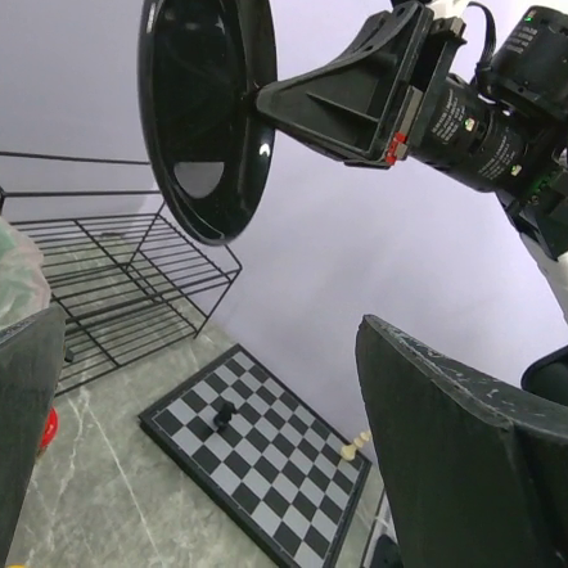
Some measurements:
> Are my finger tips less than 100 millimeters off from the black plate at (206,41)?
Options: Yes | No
No
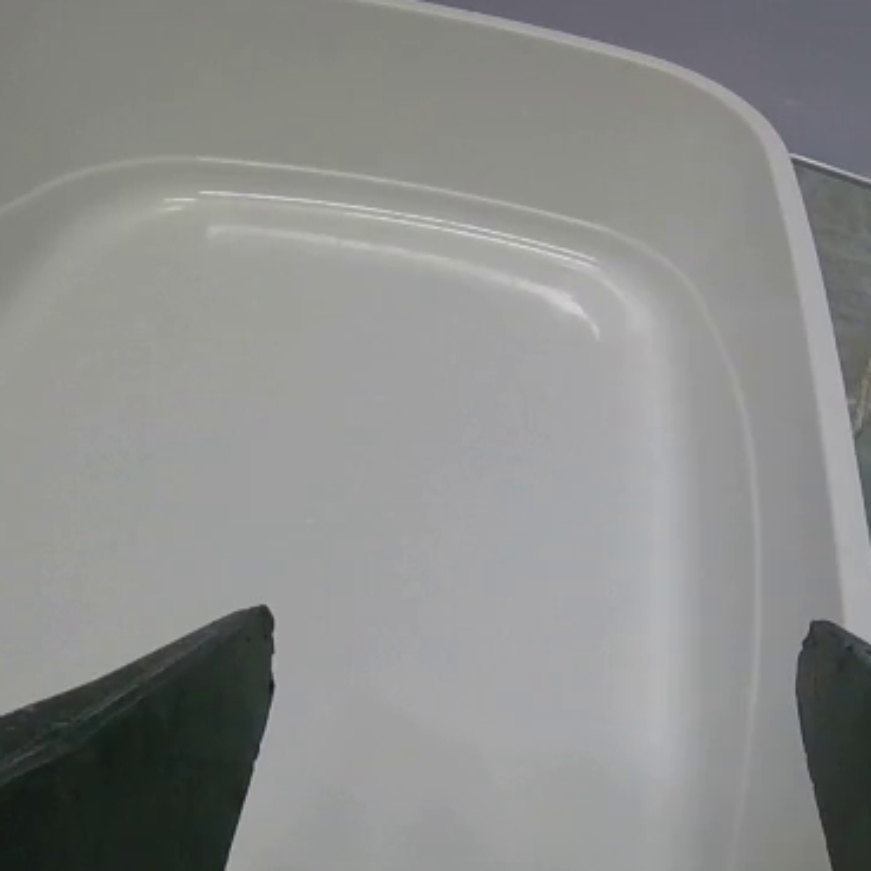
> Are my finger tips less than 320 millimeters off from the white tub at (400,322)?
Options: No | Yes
Yes
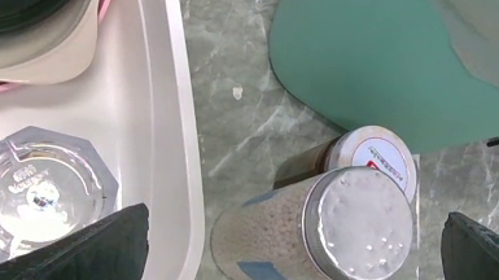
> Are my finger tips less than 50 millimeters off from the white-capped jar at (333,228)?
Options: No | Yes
No
